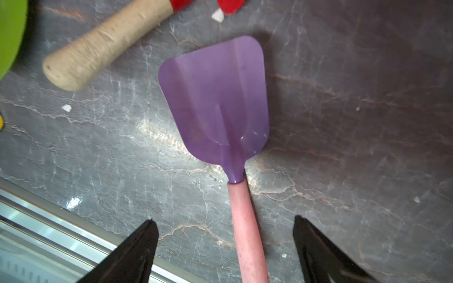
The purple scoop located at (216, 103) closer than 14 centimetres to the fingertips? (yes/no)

Yes

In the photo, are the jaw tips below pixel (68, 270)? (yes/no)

No

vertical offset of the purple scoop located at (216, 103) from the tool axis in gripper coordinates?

Up 5.5 centimetres

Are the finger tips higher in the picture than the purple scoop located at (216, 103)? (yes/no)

No

